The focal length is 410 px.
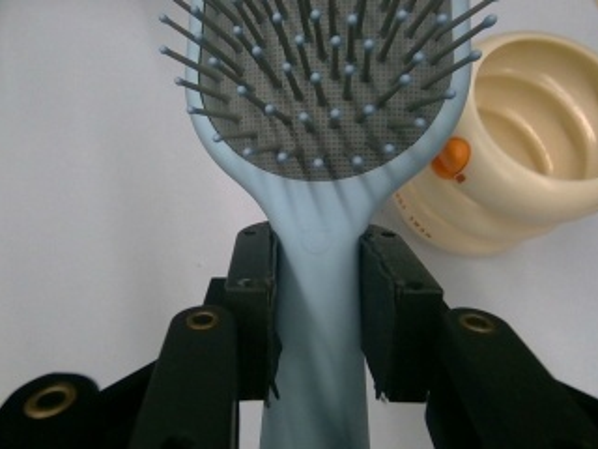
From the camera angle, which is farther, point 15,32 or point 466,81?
point 15,32

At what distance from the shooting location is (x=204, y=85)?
0.084 m

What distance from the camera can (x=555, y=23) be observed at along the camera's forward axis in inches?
13.70

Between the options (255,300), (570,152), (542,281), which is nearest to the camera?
(255,300)

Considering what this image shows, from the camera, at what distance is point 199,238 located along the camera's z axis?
0.856ft

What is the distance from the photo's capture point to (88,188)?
26.3 cm

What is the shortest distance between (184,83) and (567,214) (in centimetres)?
18.2

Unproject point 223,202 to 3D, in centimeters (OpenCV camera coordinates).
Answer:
(-5.1, -1.4, 26.9)

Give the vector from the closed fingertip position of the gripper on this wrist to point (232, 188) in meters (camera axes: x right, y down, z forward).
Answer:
(-0.047, -0.031, 0.161)

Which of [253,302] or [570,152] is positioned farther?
[570,152]

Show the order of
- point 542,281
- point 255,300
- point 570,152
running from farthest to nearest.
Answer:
point 542,281, point 570,152, point 255,300

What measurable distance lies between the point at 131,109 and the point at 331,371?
261 mm

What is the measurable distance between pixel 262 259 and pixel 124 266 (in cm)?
20.2

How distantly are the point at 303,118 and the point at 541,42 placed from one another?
18.7cm

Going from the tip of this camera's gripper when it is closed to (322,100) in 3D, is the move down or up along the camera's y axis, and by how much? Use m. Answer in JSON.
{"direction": "up", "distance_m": 0.031}

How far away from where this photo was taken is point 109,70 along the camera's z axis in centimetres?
29.0

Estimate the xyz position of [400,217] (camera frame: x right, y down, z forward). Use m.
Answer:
(0.068, -0.004, 0.278)

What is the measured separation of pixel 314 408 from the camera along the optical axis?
0.271ft

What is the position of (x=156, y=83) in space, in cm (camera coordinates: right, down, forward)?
(-10.5, -10.4, 29.1)

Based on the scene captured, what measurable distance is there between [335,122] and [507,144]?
0.224m

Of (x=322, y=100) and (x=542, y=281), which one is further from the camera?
(x=542, y=281)

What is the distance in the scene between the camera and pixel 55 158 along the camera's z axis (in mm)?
266

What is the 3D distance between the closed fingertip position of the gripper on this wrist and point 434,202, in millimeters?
137

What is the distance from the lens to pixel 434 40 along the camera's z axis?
83 mm

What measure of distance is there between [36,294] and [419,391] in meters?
0.248

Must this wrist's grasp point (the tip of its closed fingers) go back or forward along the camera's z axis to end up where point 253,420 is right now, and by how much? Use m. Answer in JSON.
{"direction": "forward", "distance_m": 0.124}

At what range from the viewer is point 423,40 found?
0.080 metres
